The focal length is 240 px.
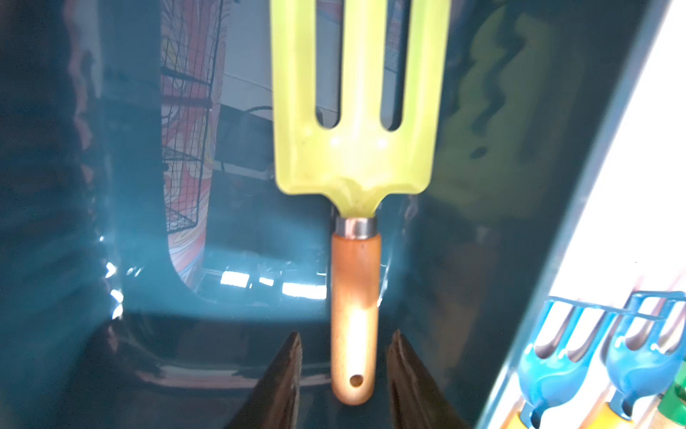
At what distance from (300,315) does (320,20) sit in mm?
132

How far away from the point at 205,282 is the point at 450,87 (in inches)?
5.67

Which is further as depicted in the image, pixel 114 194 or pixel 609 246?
pixel 609 246

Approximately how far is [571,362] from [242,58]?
0.286 metres

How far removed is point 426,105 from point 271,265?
101 millimetres

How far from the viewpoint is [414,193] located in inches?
4.38

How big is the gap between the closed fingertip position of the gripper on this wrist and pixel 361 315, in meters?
0.015

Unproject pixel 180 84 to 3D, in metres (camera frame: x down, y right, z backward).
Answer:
(-0.047, -0.064, -0.095)

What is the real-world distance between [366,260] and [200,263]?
3.16 inches

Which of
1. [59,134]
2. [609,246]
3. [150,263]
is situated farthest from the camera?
[609,246]

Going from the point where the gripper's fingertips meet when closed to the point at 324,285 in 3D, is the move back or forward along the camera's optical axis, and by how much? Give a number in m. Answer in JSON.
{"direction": "forward", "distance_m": 0.036}

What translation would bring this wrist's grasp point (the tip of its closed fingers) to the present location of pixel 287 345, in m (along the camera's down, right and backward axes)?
(-0.006, -0.020, 0.011)

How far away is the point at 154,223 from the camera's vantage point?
107 millimetres

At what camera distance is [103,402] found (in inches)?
4.16

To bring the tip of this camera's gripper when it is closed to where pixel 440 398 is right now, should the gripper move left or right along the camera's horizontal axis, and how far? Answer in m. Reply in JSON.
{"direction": "right", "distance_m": 0.025}

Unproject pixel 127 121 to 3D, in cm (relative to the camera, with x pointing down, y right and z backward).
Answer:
(-3.3, -8.5, -9.5)

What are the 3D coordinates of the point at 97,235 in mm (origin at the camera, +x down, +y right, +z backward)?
(10, -107, -104)

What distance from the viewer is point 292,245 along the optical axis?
0.121 m

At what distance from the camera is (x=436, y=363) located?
4.07 inches

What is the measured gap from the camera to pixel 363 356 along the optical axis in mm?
110

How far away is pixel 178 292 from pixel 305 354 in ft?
0.250

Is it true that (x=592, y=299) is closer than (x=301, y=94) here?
No

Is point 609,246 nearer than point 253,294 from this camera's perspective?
No

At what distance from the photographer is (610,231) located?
155mm

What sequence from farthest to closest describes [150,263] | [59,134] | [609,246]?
[609,246]
[150,263]
[59,134]

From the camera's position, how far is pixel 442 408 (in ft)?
0.195

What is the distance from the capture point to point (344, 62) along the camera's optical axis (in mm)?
92
